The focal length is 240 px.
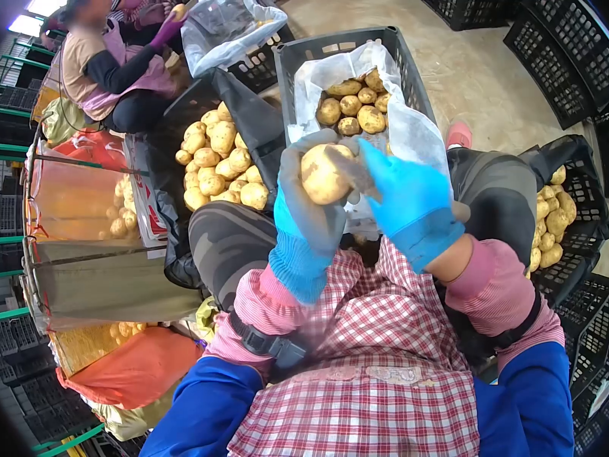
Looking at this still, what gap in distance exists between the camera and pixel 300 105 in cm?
51.7

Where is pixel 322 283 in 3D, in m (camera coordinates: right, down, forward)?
(0.021, 0.067, 0.277)

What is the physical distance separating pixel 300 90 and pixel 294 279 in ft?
1.64

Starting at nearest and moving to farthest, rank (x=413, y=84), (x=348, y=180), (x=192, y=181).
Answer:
(x=348, y=180)
(x=413, y=84)
(x=192, y=181)

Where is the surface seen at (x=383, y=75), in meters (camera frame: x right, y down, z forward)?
(0.179, -0.349, 0.429)

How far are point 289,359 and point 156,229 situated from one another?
0.55m

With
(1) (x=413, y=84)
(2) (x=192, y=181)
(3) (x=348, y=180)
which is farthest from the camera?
(2) (x=192, y=181)

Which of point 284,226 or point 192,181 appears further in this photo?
point 192,181

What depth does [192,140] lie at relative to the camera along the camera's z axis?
2.075ft

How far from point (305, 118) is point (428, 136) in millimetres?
286

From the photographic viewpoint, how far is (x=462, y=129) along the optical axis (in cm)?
59.4

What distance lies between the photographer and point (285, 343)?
280 mm

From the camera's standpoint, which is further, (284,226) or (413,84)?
(413,84)

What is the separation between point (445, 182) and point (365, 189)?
85 millimetres

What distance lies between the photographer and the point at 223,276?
1.088 ft

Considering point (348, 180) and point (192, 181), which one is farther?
point (192, 181)

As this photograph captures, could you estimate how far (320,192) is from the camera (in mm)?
227

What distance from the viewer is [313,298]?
0.27 meters

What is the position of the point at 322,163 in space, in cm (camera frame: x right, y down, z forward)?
(1.7, -6.1, 21.4)

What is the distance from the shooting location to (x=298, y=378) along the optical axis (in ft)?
0.73

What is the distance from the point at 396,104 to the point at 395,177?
331 millimetres

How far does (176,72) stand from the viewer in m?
0.88

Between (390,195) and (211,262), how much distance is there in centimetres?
26.3
